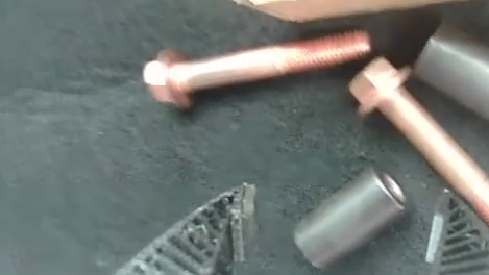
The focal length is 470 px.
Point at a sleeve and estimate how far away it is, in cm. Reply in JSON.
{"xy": [359, 216], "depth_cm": 13.8}
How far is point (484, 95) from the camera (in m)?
0.132
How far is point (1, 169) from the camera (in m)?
0.223
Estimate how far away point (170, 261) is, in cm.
9.6
